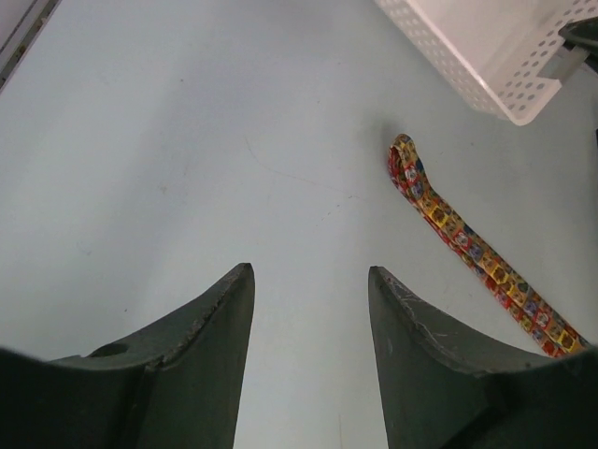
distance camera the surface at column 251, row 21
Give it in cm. 49.4 centimeters
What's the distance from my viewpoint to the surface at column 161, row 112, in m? 0.432 meters
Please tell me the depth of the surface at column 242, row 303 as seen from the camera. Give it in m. 0.128 meters
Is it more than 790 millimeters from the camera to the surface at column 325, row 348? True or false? false
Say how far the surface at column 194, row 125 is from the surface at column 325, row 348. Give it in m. 0.276 meters
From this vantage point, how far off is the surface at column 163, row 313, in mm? 384 millimeters
